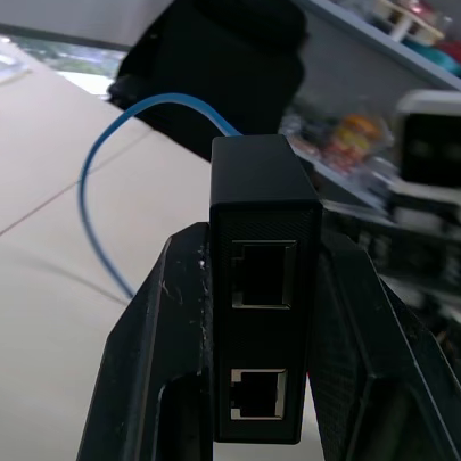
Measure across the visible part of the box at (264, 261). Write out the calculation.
Real size ≈ 7.1 cm
Edge pixels: (260, 443), (268, 136)
Size in the image = √((268 - 260)² + (443 - 136)²) = 307 px
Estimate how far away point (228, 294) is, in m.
0.08
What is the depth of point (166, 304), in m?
0.07
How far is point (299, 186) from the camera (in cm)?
8.4
